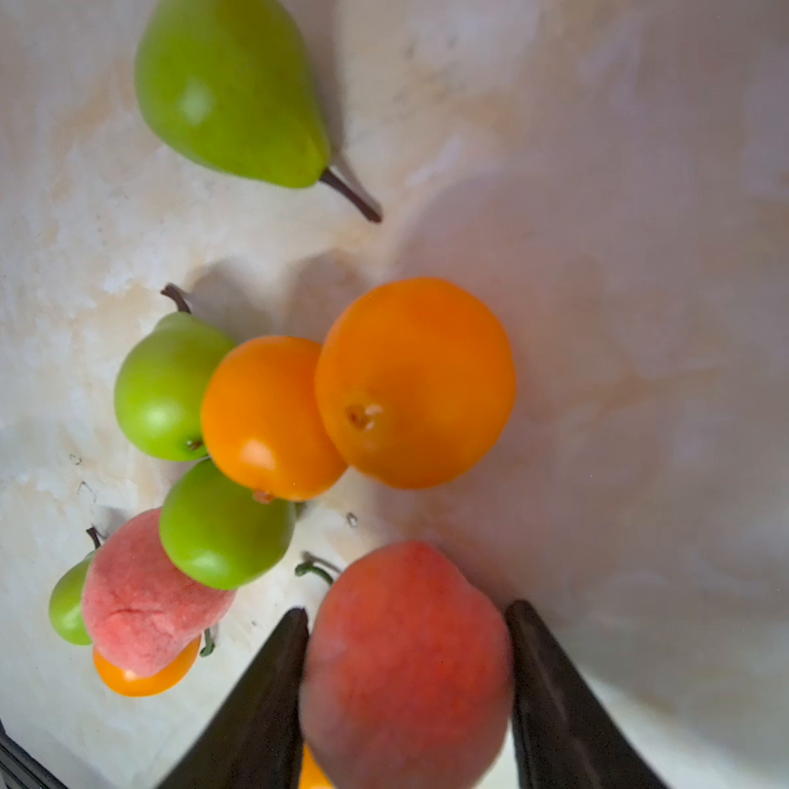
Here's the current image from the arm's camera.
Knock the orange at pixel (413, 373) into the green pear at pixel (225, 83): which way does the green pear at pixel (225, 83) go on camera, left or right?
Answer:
left
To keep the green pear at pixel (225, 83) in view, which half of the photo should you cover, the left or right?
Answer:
right
